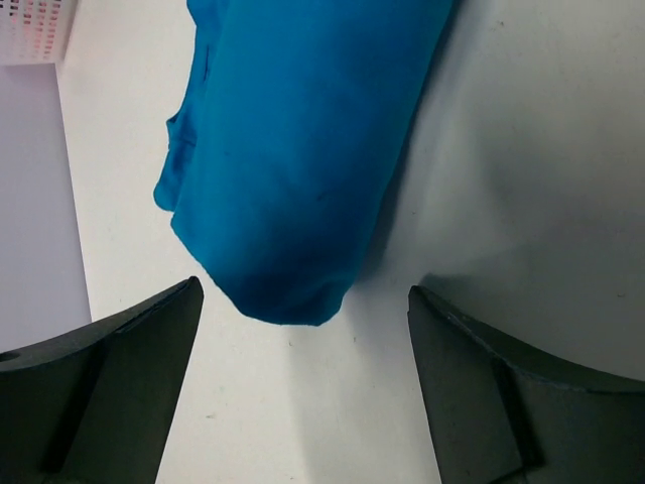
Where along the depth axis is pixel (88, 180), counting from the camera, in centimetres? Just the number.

49.7

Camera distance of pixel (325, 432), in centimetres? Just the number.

19.9

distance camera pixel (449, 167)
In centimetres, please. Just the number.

14.0

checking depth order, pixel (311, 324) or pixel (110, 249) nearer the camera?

pixel (311, 324)

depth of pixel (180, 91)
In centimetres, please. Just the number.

29.1

